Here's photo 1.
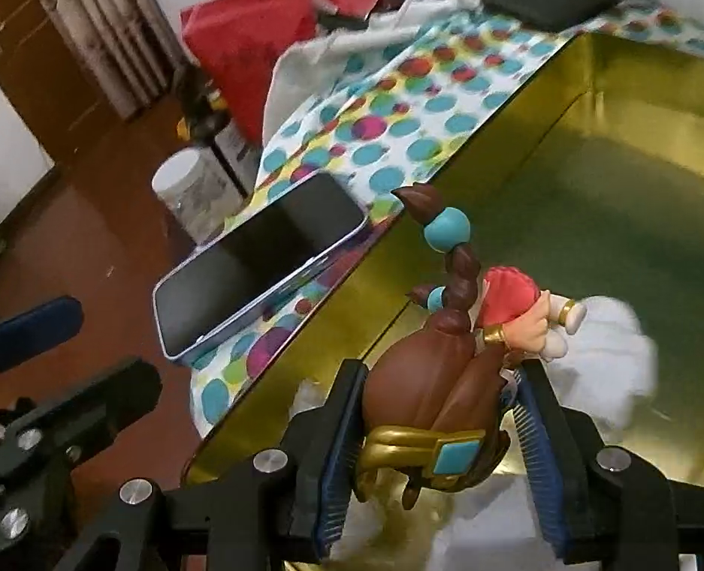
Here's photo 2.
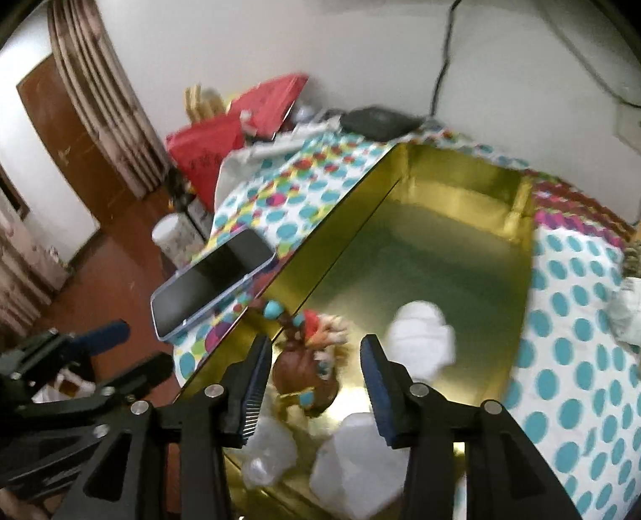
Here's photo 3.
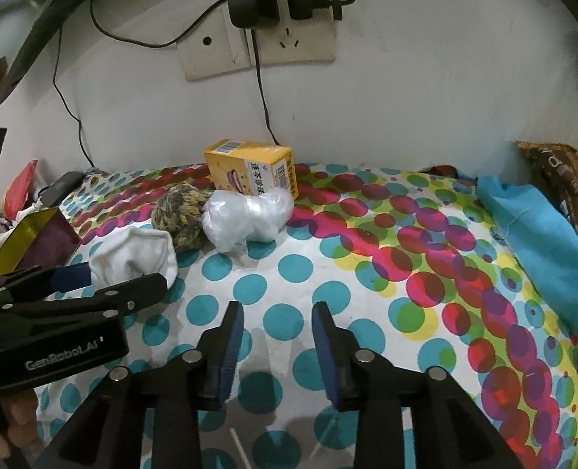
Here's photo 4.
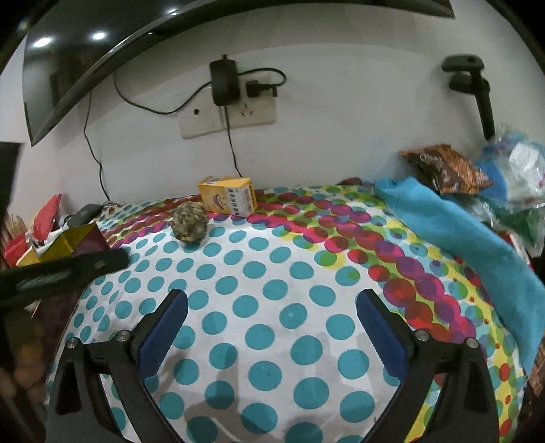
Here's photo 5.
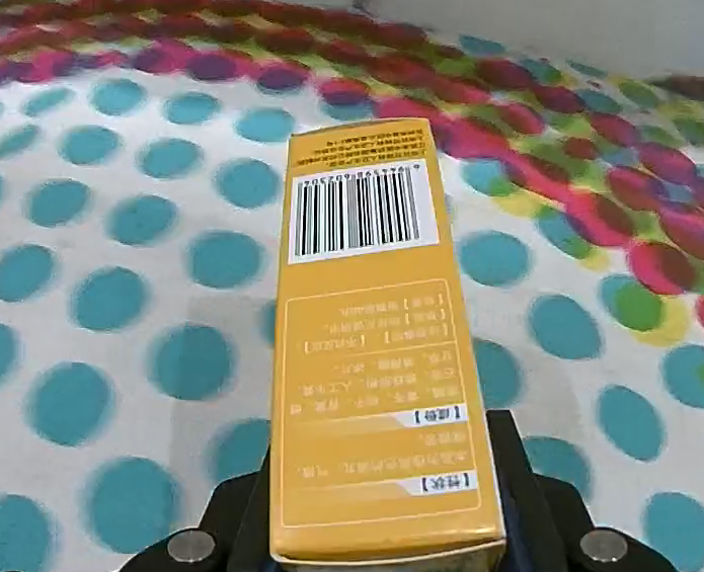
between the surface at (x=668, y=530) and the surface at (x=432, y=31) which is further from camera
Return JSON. {"estimate": "surface at (x=432, y=31)"}
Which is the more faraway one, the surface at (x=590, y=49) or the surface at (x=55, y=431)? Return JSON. {"estimate": "surface at (x=590, y=49)"}
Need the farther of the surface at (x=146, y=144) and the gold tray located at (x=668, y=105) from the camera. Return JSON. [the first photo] {"estimate": "surface at (x=146, y=144)"}
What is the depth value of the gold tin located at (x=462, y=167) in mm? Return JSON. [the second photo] {"estimate_mm": 237}
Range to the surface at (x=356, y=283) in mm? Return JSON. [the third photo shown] {"estimate_mm": 157}
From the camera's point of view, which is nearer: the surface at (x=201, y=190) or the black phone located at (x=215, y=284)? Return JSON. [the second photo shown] {"estimate": "black phone located at (x=215, y=284)"}
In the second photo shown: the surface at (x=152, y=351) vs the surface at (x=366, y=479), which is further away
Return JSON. {"estimate": "surface at (x=152, y=351)"}
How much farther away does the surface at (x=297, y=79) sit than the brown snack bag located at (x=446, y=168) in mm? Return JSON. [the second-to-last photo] {"estimate_mm": 52}
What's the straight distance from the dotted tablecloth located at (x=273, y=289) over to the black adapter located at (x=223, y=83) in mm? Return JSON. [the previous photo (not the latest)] {"estimate_mm": 268}
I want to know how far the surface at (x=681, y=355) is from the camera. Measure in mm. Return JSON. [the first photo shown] {"estimate_mm": 163}
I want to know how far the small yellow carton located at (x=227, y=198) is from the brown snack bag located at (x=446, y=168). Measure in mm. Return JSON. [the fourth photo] {"estimate_mm": 320}
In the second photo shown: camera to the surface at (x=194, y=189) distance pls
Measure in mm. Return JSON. {"estimate_mm": 458}
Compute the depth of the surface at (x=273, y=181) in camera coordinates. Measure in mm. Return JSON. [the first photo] {"estimate_mm": 339}
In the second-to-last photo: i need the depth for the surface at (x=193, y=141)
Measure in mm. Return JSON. {"estimate_mm": 337}
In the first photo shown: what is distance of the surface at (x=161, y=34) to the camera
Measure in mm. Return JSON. {"estimate_mm": 2138}
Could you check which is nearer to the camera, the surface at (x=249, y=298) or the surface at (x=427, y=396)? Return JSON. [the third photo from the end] {"estimate": "surface at (x=427, y=396)"}
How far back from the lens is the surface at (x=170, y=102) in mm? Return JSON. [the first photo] {"estimate_mm": 2239}
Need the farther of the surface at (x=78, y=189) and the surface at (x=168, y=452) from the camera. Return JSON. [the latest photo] {"estimate": "surface at (x=78, y=189)"}
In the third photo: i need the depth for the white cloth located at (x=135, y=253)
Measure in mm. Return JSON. {"estimate_mm": 140}
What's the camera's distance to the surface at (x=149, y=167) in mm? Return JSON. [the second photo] {"estimate_mm": 1982}
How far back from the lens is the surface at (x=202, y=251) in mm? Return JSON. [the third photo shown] {"estimate_mm": 197}
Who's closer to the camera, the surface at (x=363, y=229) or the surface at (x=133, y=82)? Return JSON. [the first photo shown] {"estimate": "surface at (x=363, y=229)"}
